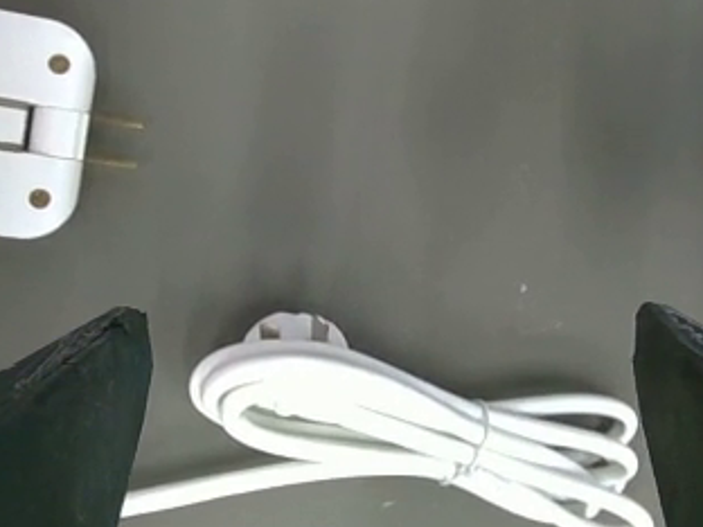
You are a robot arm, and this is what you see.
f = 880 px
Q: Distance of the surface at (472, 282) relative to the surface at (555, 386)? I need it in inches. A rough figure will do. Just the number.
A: 2
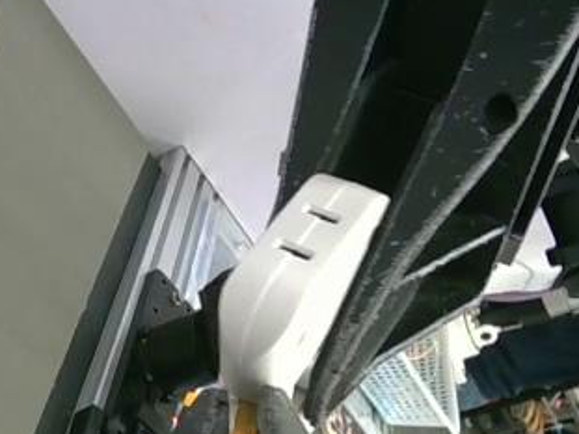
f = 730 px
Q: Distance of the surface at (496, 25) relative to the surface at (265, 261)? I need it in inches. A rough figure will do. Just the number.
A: 3
